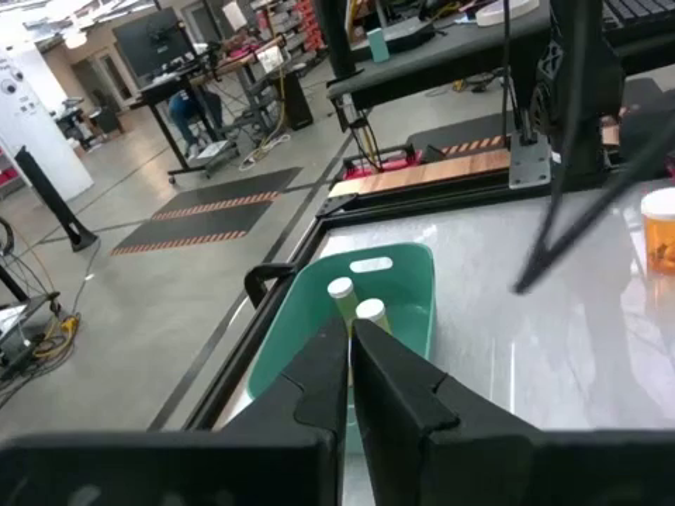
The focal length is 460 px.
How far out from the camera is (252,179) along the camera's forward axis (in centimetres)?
378.4

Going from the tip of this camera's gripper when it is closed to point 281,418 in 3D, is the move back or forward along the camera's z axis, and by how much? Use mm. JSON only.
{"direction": "back", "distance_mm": 50}

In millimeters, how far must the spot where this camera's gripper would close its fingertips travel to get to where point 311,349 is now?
25

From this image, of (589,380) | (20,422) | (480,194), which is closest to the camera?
(589,380)

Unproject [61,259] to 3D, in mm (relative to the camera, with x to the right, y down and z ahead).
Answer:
(-2412, 55, 3805)

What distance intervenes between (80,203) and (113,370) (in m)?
3.524

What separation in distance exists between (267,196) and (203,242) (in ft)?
1.970

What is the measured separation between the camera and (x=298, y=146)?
13.307 feet

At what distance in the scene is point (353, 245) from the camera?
26.18 inches

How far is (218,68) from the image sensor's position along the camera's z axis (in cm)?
411.3

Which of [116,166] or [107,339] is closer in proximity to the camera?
[107,339]

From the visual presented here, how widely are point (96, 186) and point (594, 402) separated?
19.041 ft

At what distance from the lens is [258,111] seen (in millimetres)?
4478

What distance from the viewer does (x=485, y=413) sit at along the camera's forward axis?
0.063m

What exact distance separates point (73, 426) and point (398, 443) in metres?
2.330

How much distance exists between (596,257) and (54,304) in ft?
10.825

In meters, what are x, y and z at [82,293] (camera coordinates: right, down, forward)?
(-1.818, 0.285, 3.115)

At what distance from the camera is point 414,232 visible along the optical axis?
63.8cm

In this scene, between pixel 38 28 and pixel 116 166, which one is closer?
pixel 38 28

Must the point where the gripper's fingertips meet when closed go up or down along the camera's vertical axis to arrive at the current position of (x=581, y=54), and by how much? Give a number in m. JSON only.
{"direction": "up", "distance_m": 0.225}

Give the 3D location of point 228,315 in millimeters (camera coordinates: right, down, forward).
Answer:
(-546, 312, 2242)

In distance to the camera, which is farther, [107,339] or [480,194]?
[107,339]

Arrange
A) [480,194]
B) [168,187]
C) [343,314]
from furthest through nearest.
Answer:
[168,187]
[480,194]
[343,314]

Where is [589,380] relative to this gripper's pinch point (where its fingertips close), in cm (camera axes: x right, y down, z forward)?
(19.5, 8.0, 25.9)

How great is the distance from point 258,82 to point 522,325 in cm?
446.5

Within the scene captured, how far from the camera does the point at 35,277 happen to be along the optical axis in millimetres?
3258

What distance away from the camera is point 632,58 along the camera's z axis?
76.6cm
